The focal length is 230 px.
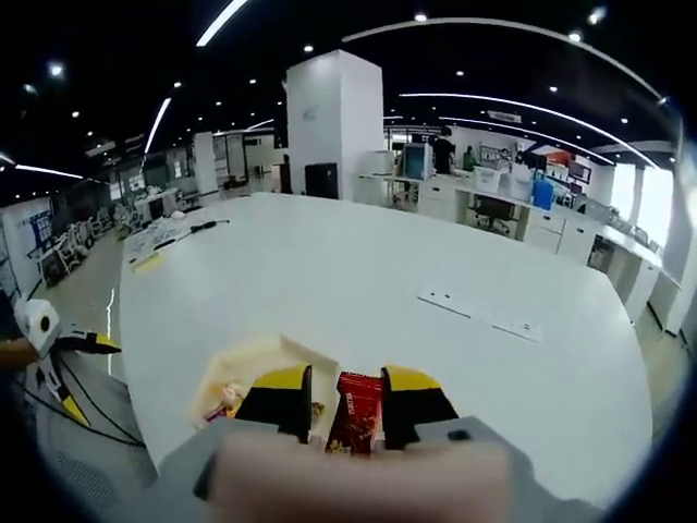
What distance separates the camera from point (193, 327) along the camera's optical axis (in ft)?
1.262

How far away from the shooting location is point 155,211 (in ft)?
11.824

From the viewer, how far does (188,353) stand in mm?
324

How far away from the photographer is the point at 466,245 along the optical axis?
0.714 meters

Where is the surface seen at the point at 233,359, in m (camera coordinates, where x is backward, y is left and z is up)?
(-0.305, 0.174, -0.143)

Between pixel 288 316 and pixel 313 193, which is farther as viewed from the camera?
pixel 313 193

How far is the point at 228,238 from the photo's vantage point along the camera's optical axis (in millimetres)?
830

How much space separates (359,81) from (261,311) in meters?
3.241

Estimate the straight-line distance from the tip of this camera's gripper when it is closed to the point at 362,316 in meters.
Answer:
0.305

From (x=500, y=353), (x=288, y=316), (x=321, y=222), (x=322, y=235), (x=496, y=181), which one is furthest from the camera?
(x=496, y=181)

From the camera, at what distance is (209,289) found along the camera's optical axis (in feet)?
1.670

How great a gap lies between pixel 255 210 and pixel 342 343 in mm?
1064

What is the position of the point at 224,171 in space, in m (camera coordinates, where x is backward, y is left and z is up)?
(-5.662, 3.557, 2.781)

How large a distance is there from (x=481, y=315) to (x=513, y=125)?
678.1 centimetres

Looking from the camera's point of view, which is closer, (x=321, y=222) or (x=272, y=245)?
(x=272, y=245)

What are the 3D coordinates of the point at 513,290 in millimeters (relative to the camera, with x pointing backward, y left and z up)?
(-472, -426, -61)

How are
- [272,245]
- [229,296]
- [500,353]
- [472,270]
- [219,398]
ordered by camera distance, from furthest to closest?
1. [272,245]
2. [472,270]
3. [229,296]
4. [500,353]
5. [219,398]

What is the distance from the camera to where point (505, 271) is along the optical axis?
553 millimetres

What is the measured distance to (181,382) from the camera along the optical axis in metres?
0.267

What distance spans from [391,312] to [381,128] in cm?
342.4

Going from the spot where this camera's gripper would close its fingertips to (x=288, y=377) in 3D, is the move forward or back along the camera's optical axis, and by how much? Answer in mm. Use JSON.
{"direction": "back", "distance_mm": 40}

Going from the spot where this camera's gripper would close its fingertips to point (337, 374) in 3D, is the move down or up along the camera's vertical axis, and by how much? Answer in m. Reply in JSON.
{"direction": "down", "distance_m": 0.089}

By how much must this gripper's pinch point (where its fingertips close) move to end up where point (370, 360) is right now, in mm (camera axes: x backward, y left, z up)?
(-208, -27, -90)

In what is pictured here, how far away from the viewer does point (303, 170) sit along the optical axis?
308.2 cm

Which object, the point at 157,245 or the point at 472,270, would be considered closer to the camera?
the point at 472,270

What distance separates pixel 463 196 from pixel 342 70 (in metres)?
2.151

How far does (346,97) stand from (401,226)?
2.435 meters
